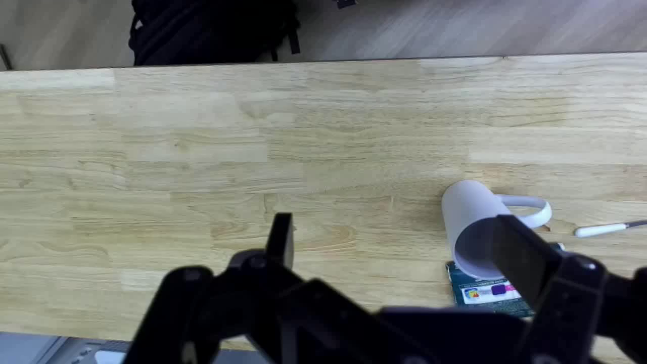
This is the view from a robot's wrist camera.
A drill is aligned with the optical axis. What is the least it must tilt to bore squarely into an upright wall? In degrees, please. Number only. 67
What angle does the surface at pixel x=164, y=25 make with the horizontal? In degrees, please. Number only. 22
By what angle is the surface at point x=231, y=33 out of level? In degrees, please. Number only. 70
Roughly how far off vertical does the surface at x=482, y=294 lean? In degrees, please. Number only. 87
